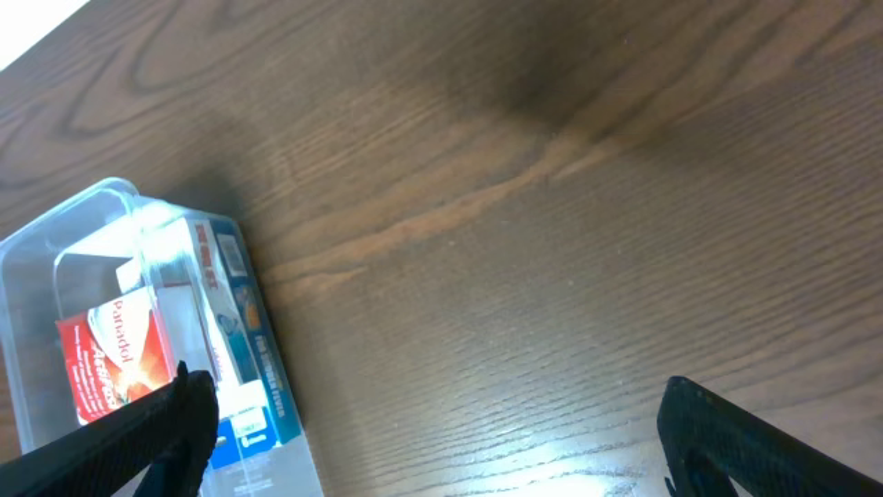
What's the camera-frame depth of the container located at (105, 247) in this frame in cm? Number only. 32.2
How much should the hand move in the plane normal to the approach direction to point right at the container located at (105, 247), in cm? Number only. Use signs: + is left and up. (+24.3, -6.3)
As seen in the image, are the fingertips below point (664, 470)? no
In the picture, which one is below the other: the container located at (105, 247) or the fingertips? the fingertips
